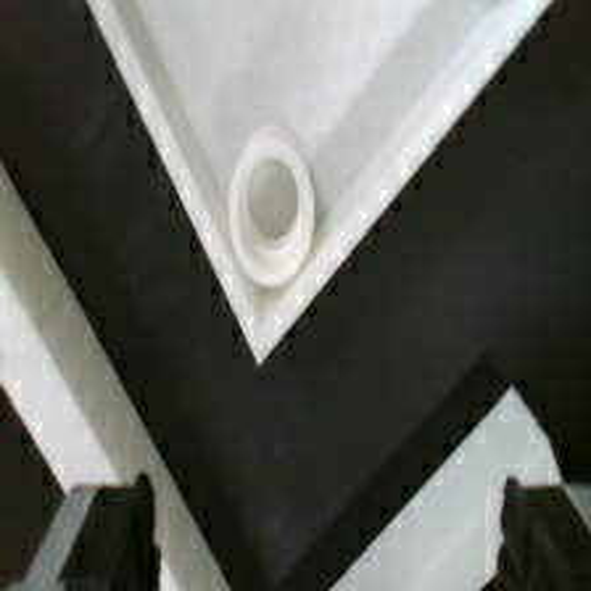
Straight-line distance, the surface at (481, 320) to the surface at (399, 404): 0.045 meters.
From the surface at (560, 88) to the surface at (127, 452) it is 0.208 meters.
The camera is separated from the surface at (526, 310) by 0.199 meters.
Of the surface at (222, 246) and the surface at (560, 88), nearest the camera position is the surface at (222, 246).
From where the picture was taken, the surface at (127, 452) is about 0.179 meters away.
